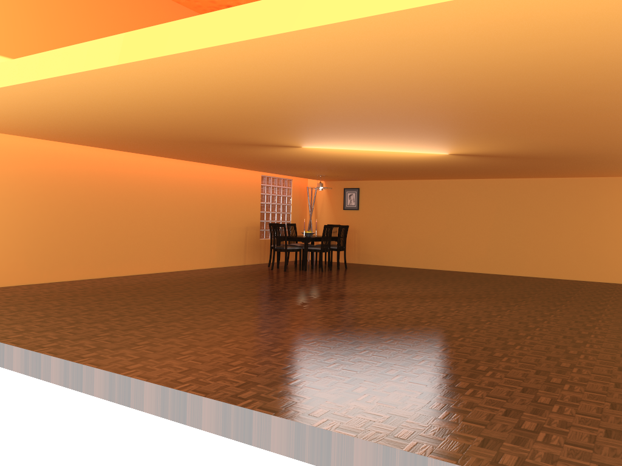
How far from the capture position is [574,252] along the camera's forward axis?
899 centimetres

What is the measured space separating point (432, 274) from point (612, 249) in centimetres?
288

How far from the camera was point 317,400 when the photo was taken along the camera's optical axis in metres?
2.66

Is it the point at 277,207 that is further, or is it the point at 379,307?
the point at 277,207

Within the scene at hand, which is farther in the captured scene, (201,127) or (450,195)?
(450,195)

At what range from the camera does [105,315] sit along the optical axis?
4.71 m

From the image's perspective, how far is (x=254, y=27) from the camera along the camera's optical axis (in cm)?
247

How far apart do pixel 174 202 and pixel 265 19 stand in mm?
6366

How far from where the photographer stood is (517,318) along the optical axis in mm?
5124

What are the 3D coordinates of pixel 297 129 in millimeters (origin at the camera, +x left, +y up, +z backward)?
(120, 953, -4959)

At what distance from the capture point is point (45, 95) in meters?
3.82

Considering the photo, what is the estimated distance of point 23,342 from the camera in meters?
3.65

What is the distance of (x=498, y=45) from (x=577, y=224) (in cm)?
746

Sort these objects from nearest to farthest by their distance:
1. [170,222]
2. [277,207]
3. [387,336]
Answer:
[387,336] < [170,222] < [277,207]

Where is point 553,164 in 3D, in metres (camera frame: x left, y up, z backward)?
(-3.20, 0.91, -7.13)

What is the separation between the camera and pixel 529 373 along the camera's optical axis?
3.25 meters

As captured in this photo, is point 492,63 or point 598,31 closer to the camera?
point 598,31

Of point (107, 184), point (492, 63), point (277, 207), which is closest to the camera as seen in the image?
point (492, 63)

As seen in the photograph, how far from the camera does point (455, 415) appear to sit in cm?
249

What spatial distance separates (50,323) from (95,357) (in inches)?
47.5

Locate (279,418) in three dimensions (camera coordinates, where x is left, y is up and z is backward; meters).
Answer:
(0.14, -0.83, -2.41)

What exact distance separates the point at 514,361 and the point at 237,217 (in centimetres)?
691

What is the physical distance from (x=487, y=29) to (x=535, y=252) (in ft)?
25.6
